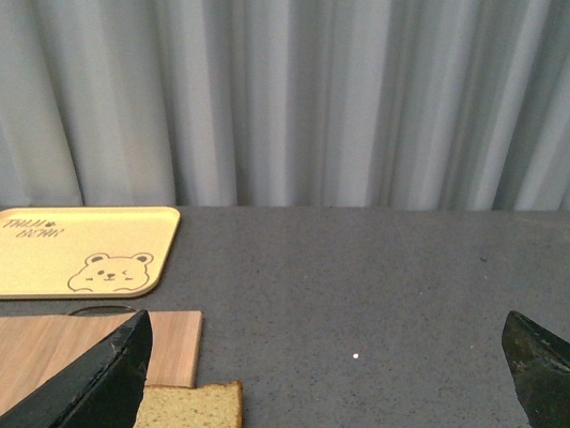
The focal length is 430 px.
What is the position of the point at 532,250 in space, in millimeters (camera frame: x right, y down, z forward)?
(376, 56, 643)

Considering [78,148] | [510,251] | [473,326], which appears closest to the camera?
[473,326]

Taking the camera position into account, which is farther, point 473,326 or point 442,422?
point 473,326

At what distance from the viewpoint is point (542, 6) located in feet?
2.01

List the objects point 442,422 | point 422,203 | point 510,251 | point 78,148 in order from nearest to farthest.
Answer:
point 442,422
point 510,251
point 78,148
point 422,203

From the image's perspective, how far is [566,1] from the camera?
0.63 metres

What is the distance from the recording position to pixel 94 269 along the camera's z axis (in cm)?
58.6

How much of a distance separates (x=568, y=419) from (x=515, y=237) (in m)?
0.68

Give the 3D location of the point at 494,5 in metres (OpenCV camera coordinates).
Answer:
(0.315, -0.312, 0.644)

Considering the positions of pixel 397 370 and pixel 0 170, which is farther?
pixel 0 170

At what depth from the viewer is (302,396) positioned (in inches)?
16.04

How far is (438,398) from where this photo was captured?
1.333 ft

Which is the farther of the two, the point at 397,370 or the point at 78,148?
the point at 78,148

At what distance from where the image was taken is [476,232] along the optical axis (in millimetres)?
687

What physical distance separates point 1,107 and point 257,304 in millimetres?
488

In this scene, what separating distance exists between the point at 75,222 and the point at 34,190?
0.323ft

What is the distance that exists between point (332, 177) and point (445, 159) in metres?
0.20

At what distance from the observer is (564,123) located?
2.245 feet

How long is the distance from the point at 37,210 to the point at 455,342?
0.69 m

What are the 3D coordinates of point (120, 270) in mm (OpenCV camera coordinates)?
(-227, 78, 583)

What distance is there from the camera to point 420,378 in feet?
1.40

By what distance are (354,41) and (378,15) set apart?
0.162 feet

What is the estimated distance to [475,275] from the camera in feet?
1.92
